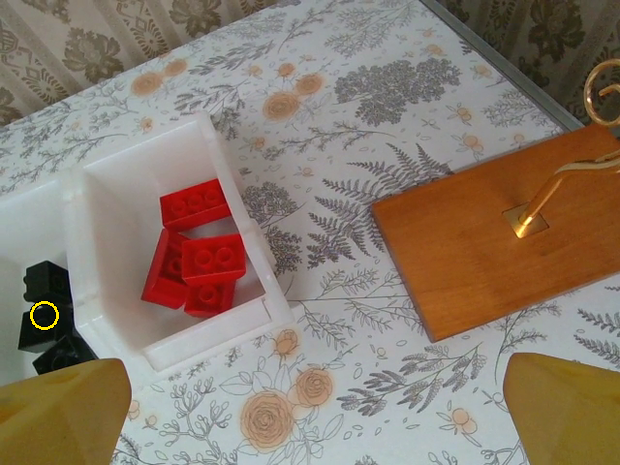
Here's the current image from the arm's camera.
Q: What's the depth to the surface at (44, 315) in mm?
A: 310
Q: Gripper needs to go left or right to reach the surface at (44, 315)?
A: left
